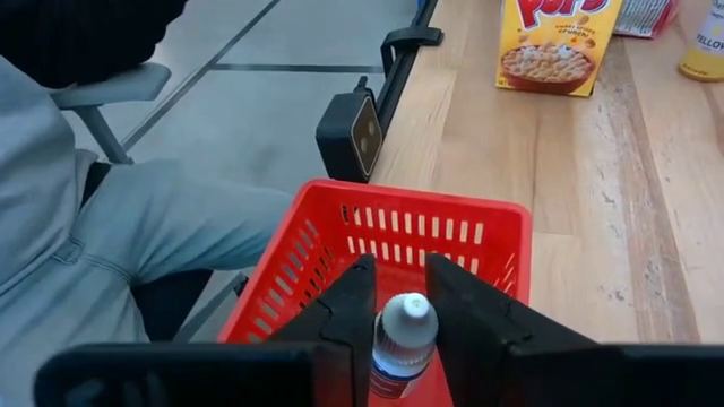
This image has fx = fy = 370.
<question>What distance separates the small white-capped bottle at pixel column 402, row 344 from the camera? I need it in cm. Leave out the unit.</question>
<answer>8.6</answer>
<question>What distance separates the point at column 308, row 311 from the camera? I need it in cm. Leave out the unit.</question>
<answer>6.9</answer>
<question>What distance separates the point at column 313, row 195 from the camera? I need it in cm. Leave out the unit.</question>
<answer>19.1</answer>
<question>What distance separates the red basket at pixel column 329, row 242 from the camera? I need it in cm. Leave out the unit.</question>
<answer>20.8</answer>
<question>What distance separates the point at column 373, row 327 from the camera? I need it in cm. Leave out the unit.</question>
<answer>8.7</answer>
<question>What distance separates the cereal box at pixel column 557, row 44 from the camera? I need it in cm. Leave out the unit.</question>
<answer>26.3</answer>
